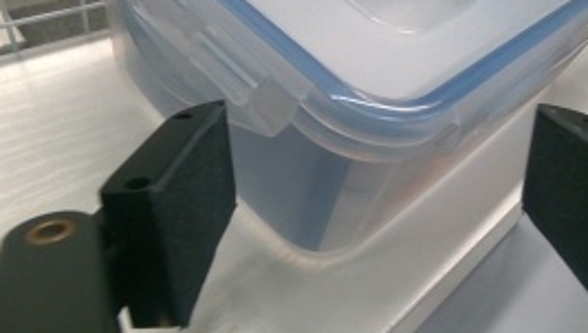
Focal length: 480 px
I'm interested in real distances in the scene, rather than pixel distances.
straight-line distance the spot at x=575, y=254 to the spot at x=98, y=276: 8.7 centimetres
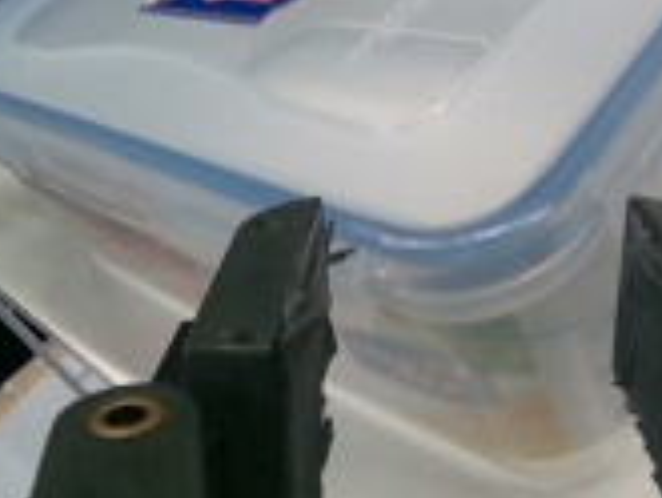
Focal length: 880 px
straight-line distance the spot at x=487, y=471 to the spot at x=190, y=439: 10.6 centimetres
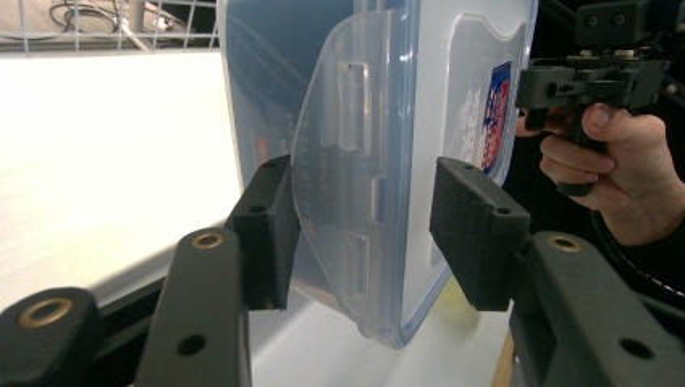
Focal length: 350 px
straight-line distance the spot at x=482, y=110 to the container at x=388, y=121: 11.3 centimetres
